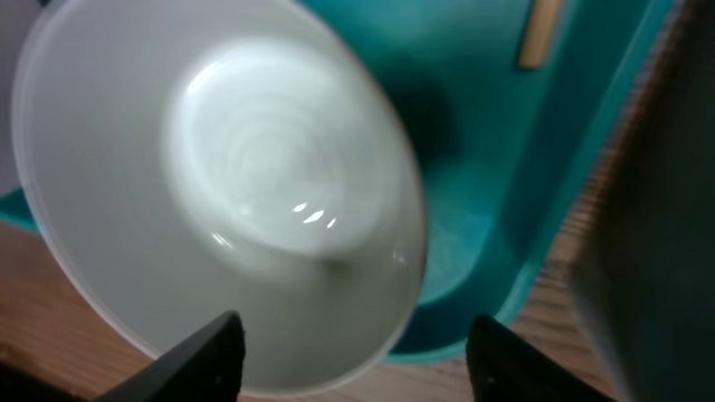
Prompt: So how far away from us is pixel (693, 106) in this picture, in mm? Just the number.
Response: 89

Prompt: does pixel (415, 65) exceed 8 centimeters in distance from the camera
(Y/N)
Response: Y.

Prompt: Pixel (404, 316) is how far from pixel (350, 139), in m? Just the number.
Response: 0.060

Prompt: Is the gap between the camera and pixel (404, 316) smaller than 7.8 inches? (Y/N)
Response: Y.

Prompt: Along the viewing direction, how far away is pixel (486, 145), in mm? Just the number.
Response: 115

